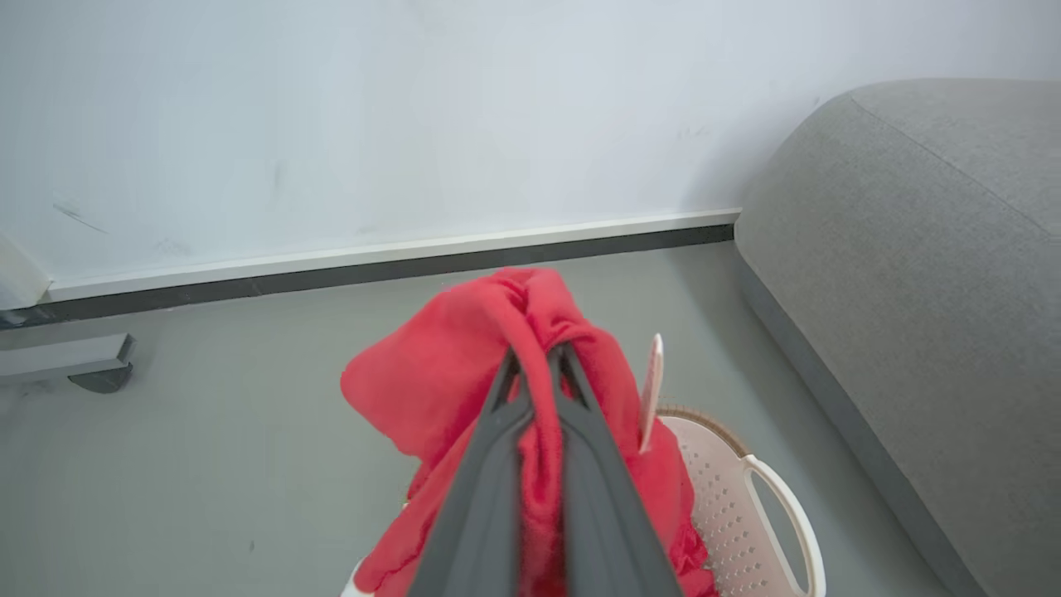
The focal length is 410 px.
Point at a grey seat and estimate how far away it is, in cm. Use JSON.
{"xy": [900, 220], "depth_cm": 37.0}
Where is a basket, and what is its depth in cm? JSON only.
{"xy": [746, 560], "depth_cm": 34.5}
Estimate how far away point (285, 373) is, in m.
0.56
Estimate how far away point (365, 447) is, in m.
0.50
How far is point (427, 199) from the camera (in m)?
0.59
